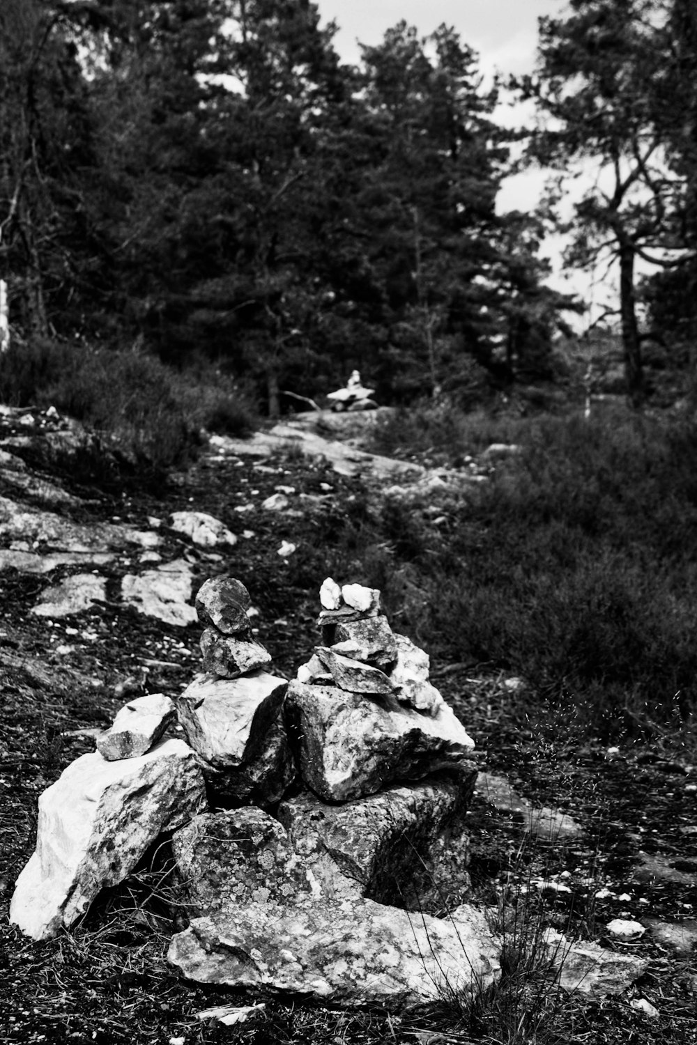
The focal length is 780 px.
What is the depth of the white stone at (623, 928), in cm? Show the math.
Endpoints: (606, 928), (644, 932)
True size ≈ 12.4 cm
Size in pixels = √((644 - 606)² + (932 - 928)²) = 38 px
Distance = focal length × true size / size in pixels = 780 × 12.4 / 38 = 254.5 cm
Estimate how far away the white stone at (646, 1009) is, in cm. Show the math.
Endpoints: (630, 999), (659, 1014)
True size ≈ 8.7 cm
Size in pixels = √((659 - 630)² + (1014 - 999)²) = 33 px
Distance = focal length × true size / size in pixels = 780 × 8.7 / 33 = 205.6 cm
